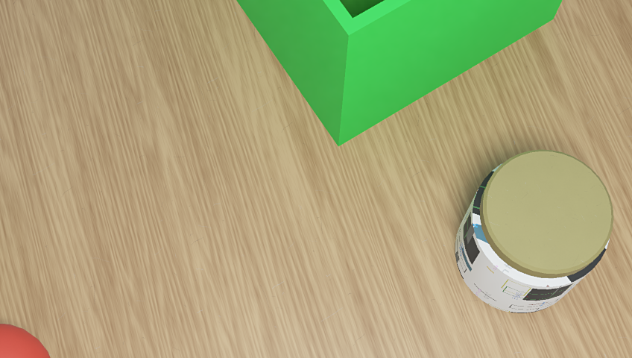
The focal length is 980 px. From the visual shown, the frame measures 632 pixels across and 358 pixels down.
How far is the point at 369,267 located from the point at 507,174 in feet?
0.44

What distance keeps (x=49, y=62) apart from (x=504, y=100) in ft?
1.14

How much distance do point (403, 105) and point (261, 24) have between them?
0.12m

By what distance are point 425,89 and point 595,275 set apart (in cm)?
18.1

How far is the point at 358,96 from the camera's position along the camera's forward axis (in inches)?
25.88

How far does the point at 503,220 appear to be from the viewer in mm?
598

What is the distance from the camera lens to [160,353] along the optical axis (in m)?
0.67

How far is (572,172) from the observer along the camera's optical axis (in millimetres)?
610

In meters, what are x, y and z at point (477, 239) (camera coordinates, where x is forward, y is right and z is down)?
(0.614, 0.101, 0.038)

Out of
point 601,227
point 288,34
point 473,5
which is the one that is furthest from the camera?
point 288,34

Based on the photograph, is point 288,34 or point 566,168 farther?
point 288,34

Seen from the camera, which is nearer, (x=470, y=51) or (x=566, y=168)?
(x=566, y=168)

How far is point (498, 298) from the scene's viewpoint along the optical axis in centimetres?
65.4

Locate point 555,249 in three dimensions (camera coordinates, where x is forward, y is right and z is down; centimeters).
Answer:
(59.2, 14.5, 4.3)

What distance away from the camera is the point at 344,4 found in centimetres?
75.0

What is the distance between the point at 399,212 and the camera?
70.6 cm

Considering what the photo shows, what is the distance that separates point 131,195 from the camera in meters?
0.71

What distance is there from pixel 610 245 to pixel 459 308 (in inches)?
4.73

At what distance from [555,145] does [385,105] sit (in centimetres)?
13.2

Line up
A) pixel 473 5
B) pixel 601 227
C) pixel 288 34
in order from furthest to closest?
1. pixel 288 34
2. pixel 473 5
3. pixel 601 227

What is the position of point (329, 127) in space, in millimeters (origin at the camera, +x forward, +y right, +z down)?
(715, 10, -38)

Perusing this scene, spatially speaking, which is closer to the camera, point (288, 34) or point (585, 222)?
point (585, 222)

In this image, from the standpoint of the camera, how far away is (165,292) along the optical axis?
0.68 meters
